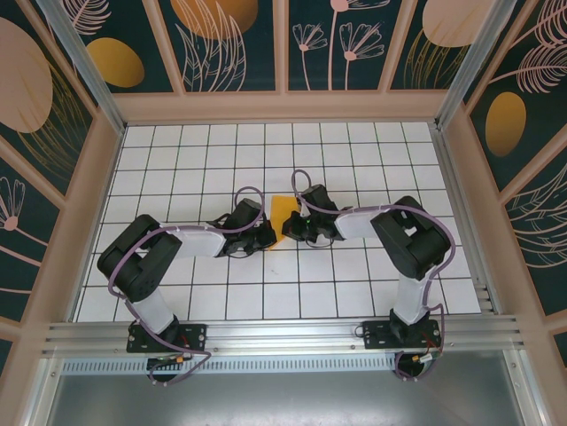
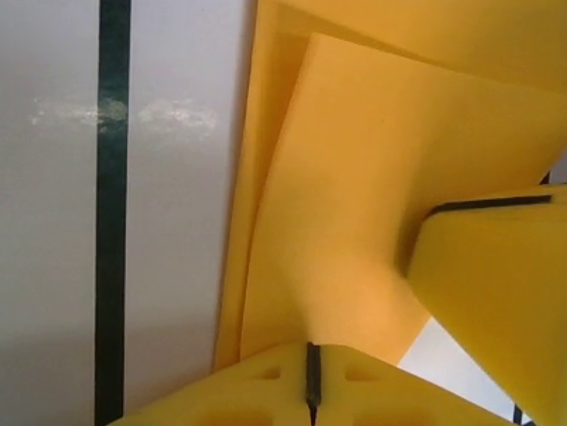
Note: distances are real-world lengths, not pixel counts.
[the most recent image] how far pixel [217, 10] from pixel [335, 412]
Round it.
2 in or so.
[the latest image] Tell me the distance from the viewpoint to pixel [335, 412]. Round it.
Estimated at 3 in.
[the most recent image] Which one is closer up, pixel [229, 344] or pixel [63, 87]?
Pixel [63, 87] is closer.
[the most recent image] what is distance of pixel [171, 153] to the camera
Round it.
That's 3 in.
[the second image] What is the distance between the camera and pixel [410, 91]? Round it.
Roughly 4 in from the viewpoint.
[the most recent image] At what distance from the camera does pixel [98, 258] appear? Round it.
Maybe 3 in.
